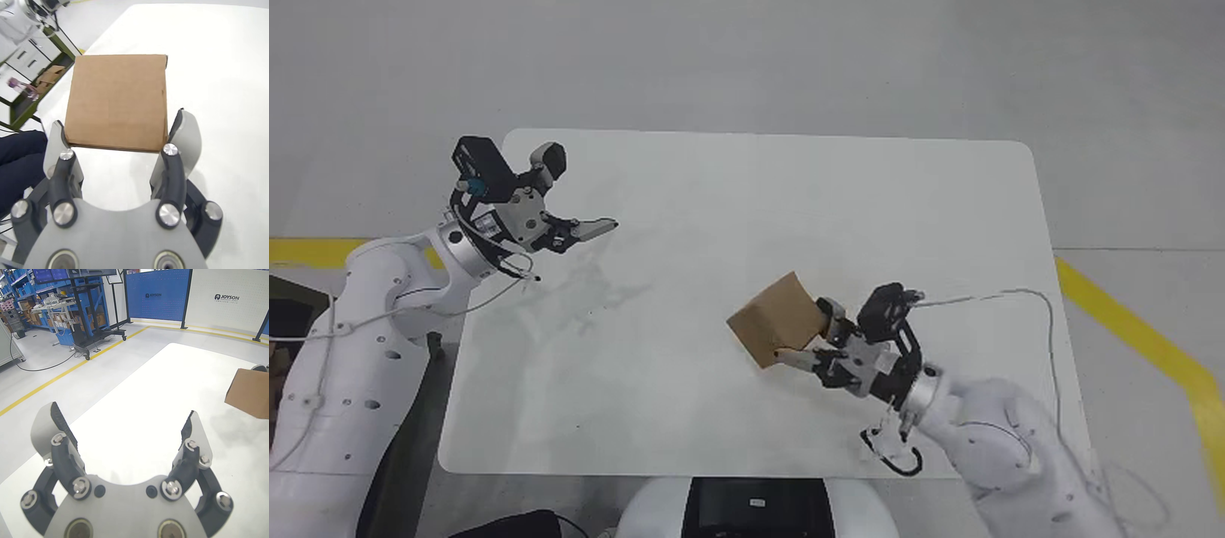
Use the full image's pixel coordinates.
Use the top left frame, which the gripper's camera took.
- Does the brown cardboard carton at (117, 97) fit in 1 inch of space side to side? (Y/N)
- N.
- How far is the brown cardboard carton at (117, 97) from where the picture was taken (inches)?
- 4.4 inches.
